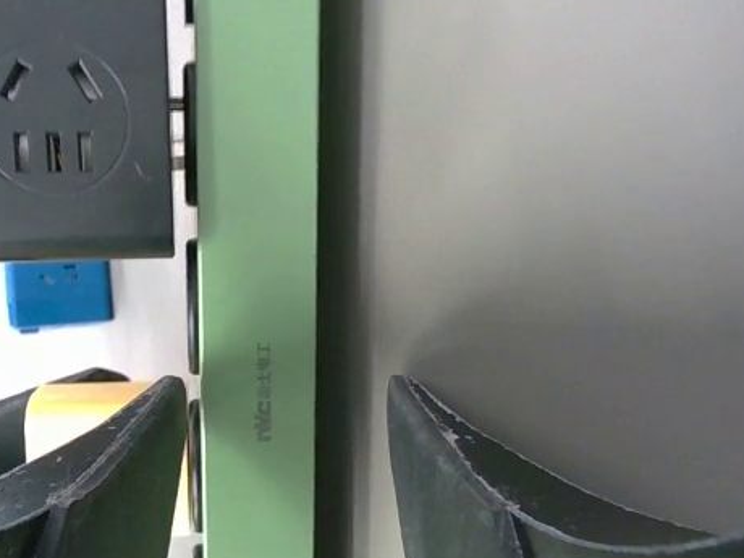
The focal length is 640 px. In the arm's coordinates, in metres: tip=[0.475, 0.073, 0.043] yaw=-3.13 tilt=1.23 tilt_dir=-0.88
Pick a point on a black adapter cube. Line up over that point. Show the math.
Black adapter cube: pixel (23, 86)
Where the gripper would land: (288, 388)
Error right in the picture ≈ -0.005 m
Error up in the picture ≈ 0.063 m
Picture right, in the arm's axes = (cos(yaw), sin(yaw)) = (cos(-3.13), sin(-3.13)) = (-1.000, -0.012)
Picture up, in the arm's axes = (-sin(yaw), cos(yaw)) = (0.012, -1.000)
Move = error right × picture right + error up × picture up = -0.005 × (-1.000, -0.012) + 0.063 × (0.012, -1.000) = (0.006, -0.063) m
Goal = tip + move = (0.475, 0.073) + (0.006, -0.063) = (0.481, 0.010) m
Distance to move = √(0.006² + (-0.063)²) = 0.063 m
Lined up to begin with (within 0.02 m)? 0.063 ≥ 0.02, so no
